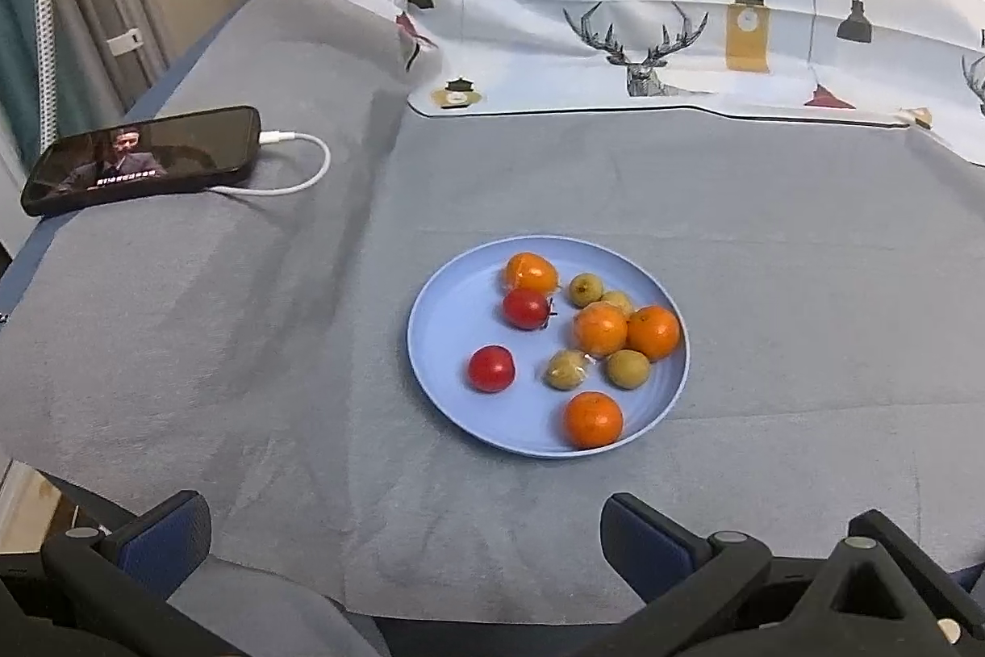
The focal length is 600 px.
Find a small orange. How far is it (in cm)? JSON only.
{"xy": [594, 419], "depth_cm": 34.3}
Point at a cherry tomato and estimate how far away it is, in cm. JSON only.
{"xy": [527, 310], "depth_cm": 41.1}
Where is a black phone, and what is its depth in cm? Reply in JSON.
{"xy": [173, 153], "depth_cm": 33.4}
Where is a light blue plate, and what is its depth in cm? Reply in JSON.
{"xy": [456, 317], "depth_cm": 43.0}
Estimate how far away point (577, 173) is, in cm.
54.0
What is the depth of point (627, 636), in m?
0.07
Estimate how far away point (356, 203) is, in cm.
45.6
